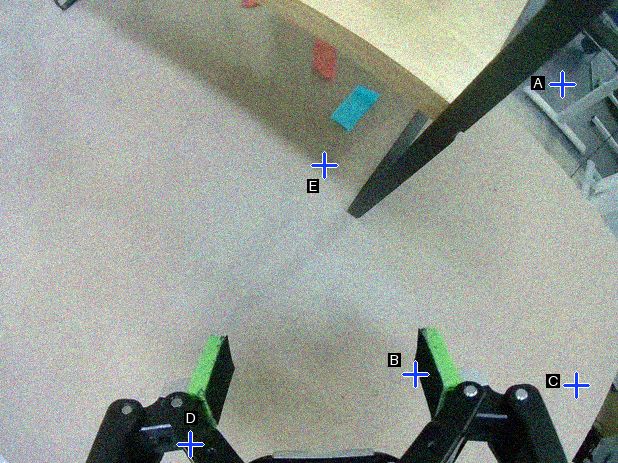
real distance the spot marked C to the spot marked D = 39.4 centimetres
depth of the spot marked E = 27.2 centimetres
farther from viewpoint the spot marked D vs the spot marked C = the spot marked C
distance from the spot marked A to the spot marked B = 194.1 centimetres
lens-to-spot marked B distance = 25.7 centimetres
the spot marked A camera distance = 138.4 centimetres
